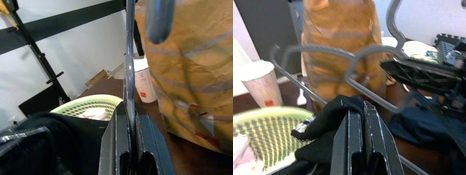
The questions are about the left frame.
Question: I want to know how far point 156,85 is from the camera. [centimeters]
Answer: 25.0

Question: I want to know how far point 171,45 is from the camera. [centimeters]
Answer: 17.3

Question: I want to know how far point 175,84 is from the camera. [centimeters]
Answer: 21.0

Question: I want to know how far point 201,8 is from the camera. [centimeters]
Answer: 13.0

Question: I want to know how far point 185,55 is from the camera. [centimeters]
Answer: 16.6

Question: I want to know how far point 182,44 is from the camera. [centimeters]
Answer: 16.0

